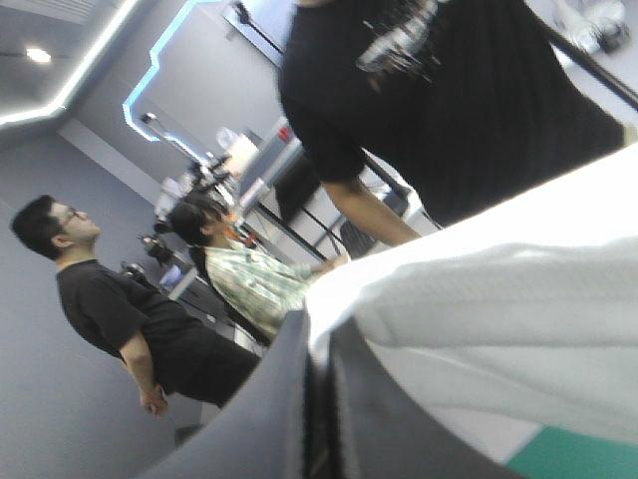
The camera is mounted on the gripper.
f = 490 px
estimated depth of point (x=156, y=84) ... 5.597 m
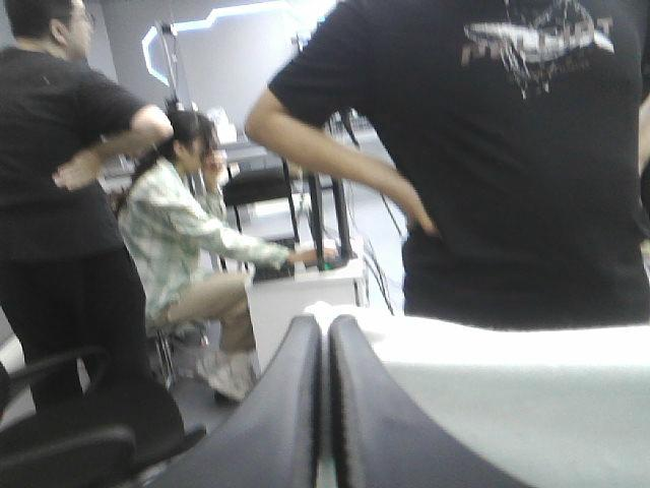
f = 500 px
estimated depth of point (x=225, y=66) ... 5.411 m
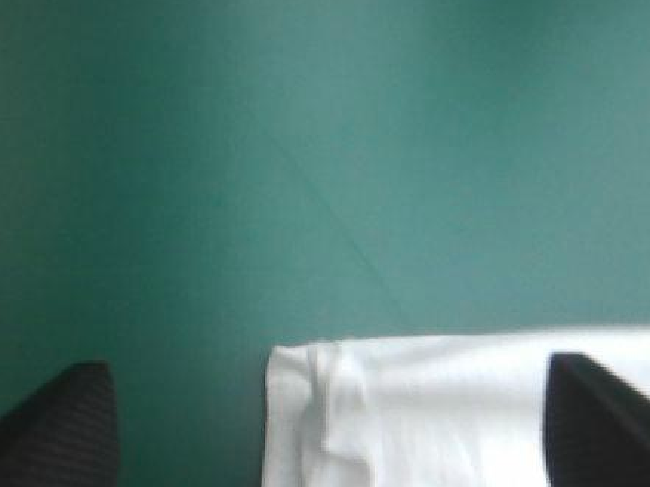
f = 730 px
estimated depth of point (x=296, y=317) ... 0.231 m
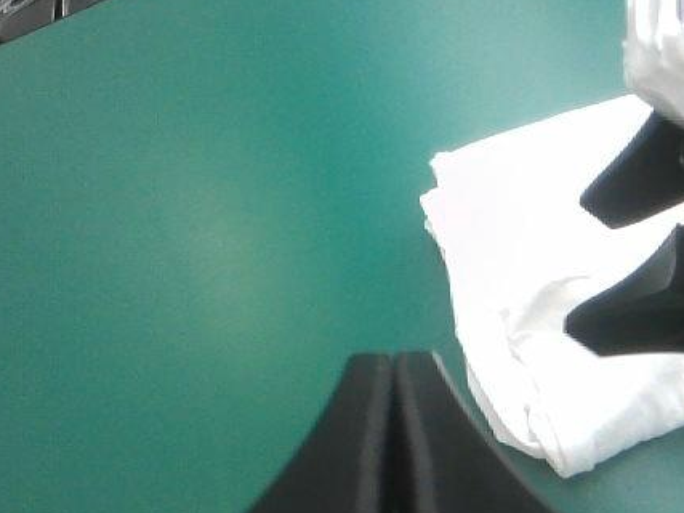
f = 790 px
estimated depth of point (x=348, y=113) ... 0.539 m
